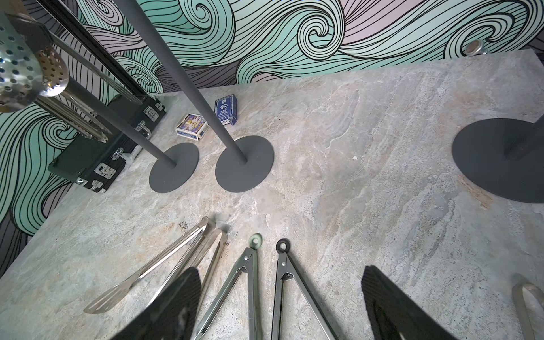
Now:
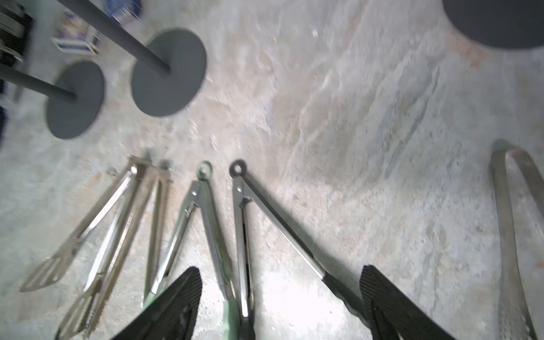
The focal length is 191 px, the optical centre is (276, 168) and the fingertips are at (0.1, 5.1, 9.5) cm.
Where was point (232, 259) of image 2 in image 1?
[264, 332]
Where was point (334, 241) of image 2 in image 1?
[362, 338]
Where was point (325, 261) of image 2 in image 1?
out of view
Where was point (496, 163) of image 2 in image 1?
[517, 296]
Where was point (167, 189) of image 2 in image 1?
[222, 250]
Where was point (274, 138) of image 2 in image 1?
[317, 227]
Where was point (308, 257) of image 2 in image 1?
out of view
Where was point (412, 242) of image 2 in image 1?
out of view
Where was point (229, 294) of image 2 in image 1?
out of view
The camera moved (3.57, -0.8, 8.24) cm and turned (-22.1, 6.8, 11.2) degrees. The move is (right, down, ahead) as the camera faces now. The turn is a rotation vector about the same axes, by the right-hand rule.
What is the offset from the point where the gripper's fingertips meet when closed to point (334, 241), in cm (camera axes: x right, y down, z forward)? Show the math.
Same point in image 1: (362, 338)
Lens distortion: small, but non-square pixels can throw off triangulation
Depth by eye ≈ 22.2 cm
Right of the camera ≈ 6.7 cm
Down from the camera ≈ 7.9 cm
Offset = (right, down, depth) - fingertips = (6.7, 7.9, 22.2) - (0.1, 5.1, 9.5) = (6.6, 2.8, 12.7) cm
Would closing now pinch that exact spot? no
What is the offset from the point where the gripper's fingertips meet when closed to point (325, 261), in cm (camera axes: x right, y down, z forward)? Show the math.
Same point in image 1: out of view, so can't triangulate
Depth by eye ≈ 22.0 cm
Right of the camera ≈ 5.7 cm
Down from the camera ≈ 10.0 cm
Offset = (right, down, depth) - fingertips = (5.7, 10.0, 22.0) - (0.1, 5.1, 9.5) = (5.6, 4.9, 12.5) cm
Would closing now pinch that exact spot? no
